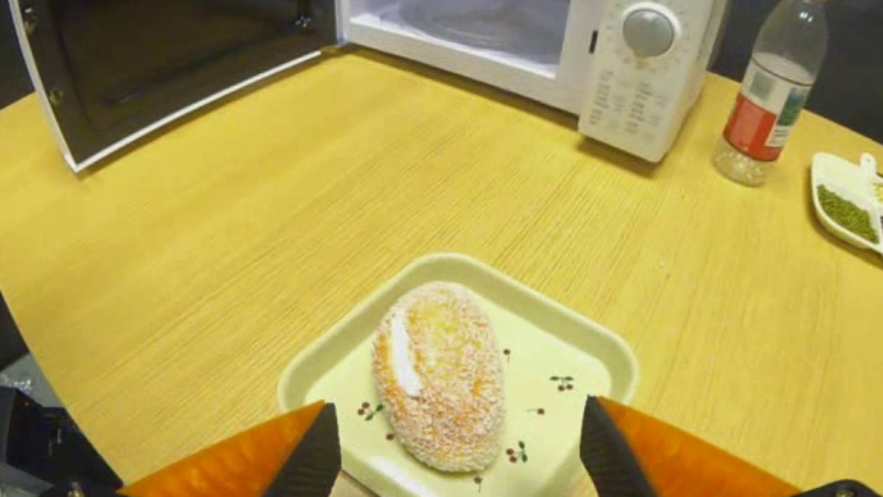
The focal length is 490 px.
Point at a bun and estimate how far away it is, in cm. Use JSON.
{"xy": [439, 377], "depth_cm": 19.5}
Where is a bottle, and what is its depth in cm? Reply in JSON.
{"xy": [770, 86], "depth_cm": 33.8}
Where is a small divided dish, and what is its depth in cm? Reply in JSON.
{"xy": [873, 214], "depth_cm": 34.5}
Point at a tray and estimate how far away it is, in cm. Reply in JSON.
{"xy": [572, 368], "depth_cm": 24.8}
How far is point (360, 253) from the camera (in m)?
0.305
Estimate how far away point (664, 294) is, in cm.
29.3
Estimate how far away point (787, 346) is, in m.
0.256
